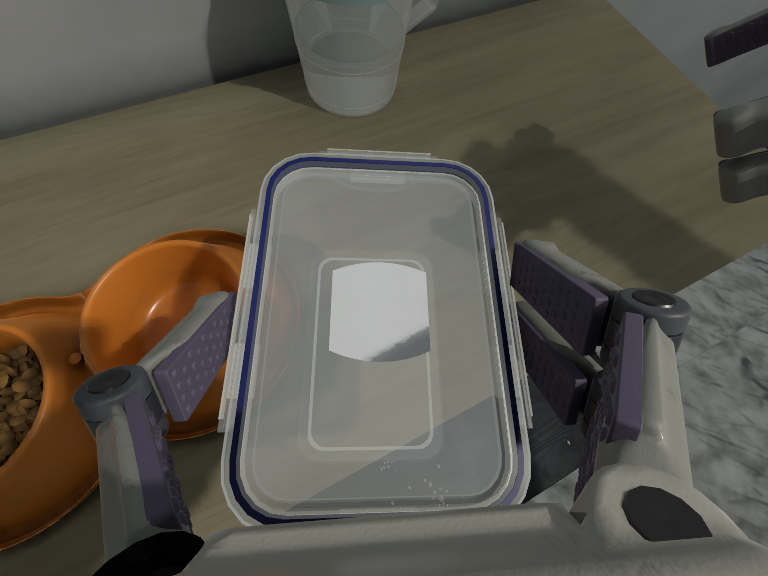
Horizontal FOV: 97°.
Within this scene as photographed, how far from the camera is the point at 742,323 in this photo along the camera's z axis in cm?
129.6

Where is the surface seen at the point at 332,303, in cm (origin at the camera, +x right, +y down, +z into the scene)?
(-1.9, 0.6, 12.7)

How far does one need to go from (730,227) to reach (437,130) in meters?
0.297

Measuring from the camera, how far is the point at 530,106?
1.193ft

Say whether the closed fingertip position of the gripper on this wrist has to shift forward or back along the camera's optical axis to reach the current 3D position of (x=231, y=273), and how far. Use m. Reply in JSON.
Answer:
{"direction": "forward", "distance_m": 0.105}

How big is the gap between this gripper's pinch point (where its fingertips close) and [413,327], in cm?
1.6

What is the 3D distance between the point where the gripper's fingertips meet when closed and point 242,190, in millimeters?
231

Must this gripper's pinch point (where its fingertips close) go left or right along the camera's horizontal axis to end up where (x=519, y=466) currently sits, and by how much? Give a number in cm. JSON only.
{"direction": "right", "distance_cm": 4.7}

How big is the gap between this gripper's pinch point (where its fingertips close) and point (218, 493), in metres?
0.184

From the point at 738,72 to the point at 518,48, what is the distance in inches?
44.47

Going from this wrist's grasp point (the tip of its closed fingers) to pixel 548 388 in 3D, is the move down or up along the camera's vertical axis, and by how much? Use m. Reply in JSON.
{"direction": "down", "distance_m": 0.025}

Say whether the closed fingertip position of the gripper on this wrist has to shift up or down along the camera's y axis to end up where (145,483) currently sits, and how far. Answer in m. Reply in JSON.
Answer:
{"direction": "down", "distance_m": 0.026}

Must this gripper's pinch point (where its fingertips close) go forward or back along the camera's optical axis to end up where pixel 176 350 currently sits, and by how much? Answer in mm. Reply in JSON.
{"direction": "back", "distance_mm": 35}

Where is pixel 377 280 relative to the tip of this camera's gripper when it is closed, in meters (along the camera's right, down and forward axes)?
(0.000, -0.011, 0.001)

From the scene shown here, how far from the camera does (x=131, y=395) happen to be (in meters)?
0.080

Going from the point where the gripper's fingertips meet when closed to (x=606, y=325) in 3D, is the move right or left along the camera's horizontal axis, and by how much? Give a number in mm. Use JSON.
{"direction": "right", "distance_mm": 64}

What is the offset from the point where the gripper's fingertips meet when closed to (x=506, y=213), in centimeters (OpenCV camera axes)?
(11.6, -7.7, 18.2)

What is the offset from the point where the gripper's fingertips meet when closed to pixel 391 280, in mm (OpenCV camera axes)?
(6, -11, 2)

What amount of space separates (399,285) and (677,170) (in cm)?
38.3

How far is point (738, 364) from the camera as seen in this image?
123.5 centimetres
